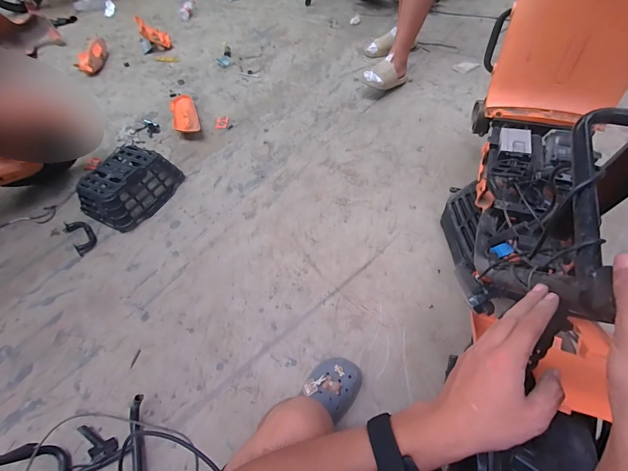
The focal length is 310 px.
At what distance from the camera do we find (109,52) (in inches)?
68.86

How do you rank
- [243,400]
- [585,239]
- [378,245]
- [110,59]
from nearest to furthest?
[585,239] < [243,400] < [378,245] < [110,59]

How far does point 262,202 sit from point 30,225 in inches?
31.11

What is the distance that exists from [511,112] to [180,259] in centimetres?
103.0

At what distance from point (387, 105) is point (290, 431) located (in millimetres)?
1405

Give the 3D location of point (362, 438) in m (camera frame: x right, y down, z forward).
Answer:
(0.044, 0.185, 0.287)

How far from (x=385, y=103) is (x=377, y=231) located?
0.724 metres

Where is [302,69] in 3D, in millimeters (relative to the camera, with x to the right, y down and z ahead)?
(-62, -857, 1624)

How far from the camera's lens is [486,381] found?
0.894 ft

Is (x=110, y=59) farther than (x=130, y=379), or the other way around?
(x=110, y=59)

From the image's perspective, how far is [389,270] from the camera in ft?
3.148

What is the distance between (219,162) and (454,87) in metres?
1.117

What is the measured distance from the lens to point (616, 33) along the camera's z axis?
0.649 meters

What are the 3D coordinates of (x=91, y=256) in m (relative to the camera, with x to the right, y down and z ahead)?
(-0.724, 0.068, 1.022)

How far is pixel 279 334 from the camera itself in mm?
864

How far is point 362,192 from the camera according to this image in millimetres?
1141

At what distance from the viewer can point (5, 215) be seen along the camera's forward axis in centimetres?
108.8

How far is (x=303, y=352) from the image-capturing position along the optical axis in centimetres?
83.6

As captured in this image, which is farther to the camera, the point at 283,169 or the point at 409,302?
the point at 283,169

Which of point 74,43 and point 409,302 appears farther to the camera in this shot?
point 74,43

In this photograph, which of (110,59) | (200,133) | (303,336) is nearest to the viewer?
(303,336)

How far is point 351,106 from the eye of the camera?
1.437m

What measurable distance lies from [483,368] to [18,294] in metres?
1.207
